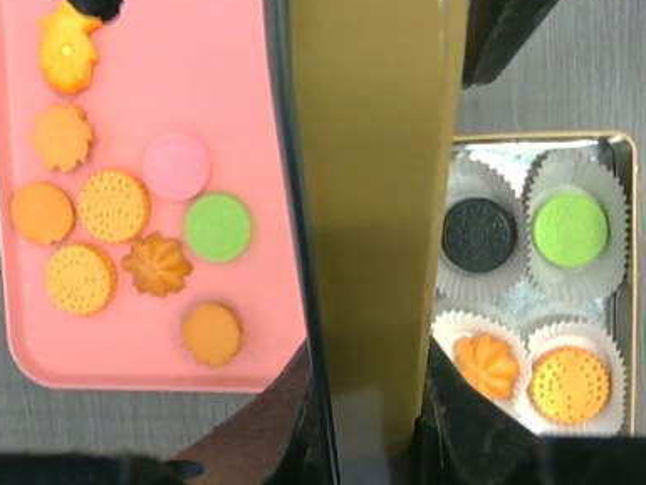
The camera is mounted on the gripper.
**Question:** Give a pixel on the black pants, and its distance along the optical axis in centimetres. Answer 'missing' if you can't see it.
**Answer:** missing

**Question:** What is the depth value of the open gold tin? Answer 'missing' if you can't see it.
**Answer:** About 38.0 centimeters

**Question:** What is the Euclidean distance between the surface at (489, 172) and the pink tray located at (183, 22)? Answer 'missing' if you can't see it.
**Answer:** About 21.6 centimeters

